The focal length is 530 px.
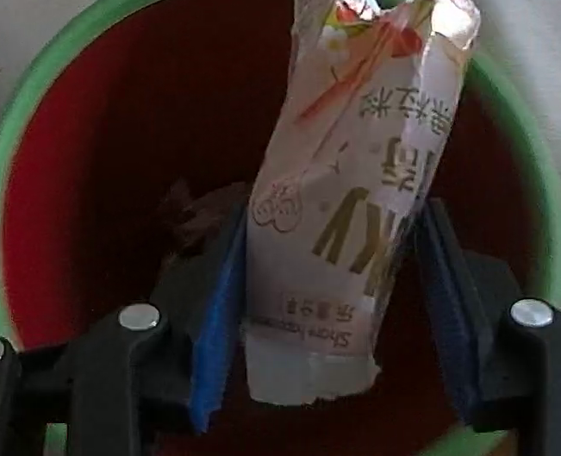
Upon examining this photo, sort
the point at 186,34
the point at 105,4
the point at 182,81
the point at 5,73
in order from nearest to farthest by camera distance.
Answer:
the point at 105,4 < the point at 186,34 < the point at 182,81 < the point at 5,73

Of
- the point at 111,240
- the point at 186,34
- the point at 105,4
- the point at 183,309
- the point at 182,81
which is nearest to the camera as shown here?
the point at 183,309

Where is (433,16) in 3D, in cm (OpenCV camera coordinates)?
(3.2, -4.3, 9.9)

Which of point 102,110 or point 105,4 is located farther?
point 102,110

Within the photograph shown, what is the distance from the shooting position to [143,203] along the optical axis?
34.7 centimetres

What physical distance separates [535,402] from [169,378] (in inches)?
2.04

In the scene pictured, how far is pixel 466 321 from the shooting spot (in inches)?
3.23

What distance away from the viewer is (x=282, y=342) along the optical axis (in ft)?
0.36

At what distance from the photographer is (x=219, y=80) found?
29.4 cm

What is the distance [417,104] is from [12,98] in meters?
0.19

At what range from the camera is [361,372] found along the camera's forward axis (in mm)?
111

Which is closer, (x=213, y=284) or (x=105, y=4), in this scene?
(x=213, y=284)

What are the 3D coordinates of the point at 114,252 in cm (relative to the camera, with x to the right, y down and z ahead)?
(-10.5, 2.0, 32.7)

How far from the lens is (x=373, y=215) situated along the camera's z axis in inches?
3.91

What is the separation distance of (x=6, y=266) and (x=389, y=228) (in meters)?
0.17

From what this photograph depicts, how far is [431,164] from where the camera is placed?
0.346ft

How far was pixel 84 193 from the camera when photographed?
282 millimetres

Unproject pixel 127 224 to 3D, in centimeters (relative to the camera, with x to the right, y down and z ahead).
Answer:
(-9.9, 0.1, 33.6)

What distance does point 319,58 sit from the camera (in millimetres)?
114

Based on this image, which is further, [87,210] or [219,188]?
[219,188]

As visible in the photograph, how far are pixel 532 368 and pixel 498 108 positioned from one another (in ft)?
0.55

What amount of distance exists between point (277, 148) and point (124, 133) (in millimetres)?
201

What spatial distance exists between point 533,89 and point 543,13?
0.06m
